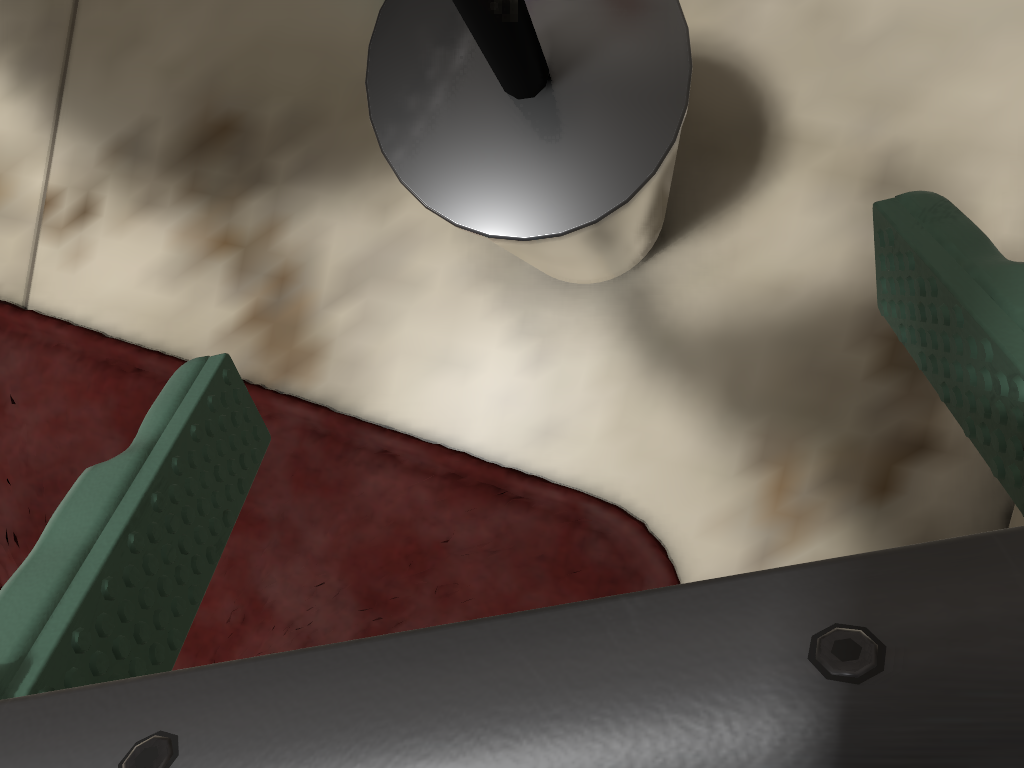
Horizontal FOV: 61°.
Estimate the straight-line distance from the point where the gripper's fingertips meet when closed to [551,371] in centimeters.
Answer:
33.1

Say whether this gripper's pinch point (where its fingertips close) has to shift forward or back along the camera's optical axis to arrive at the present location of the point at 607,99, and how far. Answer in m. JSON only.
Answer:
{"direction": "forward", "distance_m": 0.077}

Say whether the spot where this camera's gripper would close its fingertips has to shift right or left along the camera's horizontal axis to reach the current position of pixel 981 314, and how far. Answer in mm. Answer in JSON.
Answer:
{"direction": "right", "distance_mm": 51}

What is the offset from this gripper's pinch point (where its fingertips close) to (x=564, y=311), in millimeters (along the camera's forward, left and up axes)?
(328, -23, 30)

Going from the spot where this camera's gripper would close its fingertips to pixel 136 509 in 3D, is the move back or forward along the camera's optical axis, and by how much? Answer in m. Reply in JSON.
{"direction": "back", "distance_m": 0.032}

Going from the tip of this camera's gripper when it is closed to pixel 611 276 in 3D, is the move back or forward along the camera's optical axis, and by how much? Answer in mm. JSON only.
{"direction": "forward", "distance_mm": 302}

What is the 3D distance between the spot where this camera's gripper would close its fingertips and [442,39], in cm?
12.0

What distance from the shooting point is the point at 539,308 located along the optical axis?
0.482 meters

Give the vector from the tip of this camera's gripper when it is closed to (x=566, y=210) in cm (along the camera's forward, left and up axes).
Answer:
(8.0, -0.9, 3.7)

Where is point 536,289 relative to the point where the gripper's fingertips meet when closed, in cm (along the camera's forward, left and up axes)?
(33.0, -0.8, 4.3)

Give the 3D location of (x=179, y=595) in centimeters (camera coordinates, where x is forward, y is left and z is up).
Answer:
(12.6, 4.8, -3.0)

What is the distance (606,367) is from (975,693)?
428 mm

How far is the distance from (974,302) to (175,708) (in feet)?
0.325

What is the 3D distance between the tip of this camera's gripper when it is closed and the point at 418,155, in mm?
105

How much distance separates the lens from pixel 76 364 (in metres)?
0.512

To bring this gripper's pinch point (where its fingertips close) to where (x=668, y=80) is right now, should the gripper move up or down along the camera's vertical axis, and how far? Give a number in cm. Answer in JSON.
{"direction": "up", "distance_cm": 6.9}

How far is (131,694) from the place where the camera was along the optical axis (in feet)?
0.233

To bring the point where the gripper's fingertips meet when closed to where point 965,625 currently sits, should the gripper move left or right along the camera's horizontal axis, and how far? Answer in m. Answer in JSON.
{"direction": "right", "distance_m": 0.023}

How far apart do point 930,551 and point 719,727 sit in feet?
0.067

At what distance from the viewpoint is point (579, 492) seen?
48.0cm
